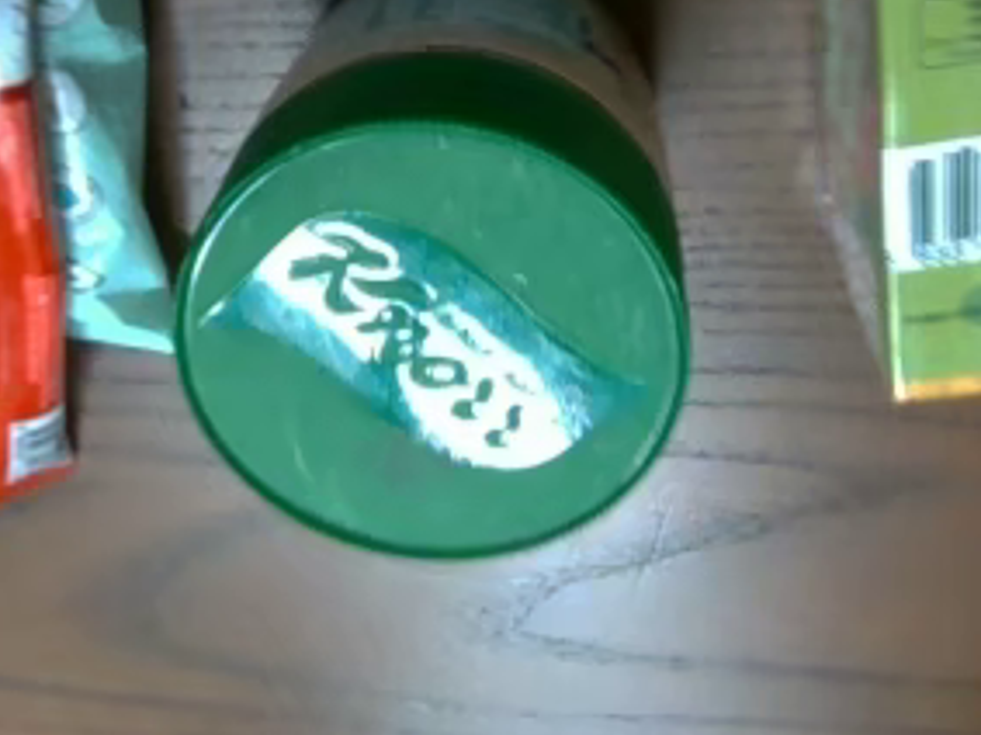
Quick one: is the green lid under 8 centimetres wide? (yes/no)

yes

